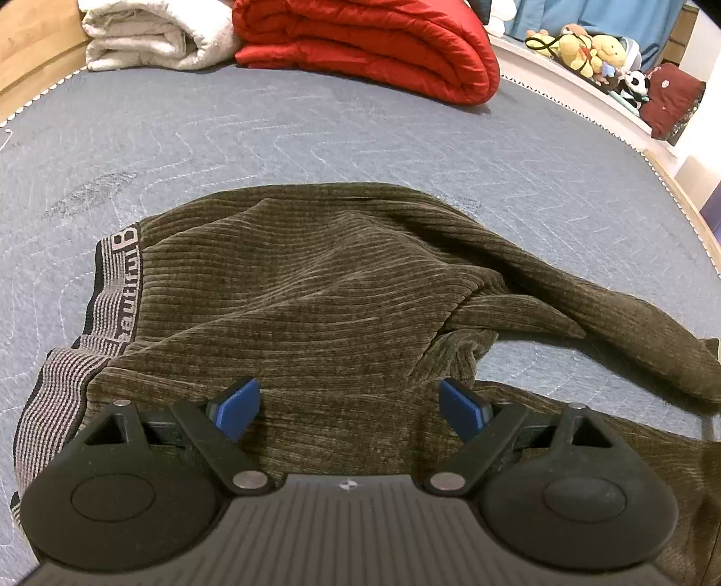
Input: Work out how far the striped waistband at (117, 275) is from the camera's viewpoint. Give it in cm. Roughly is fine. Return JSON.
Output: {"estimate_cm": 21}
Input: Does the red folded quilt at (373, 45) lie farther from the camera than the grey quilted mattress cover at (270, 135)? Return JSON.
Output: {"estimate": true}
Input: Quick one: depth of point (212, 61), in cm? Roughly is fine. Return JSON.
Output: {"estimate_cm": 55}
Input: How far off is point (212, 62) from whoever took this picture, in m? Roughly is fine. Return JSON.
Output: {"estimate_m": 0.55}
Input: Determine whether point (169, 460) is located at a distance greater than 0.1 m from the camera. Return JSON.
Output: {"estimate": false}
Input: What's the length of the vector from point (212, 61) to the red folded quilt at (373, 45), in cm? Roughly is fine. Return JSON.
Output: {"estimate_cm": 36}
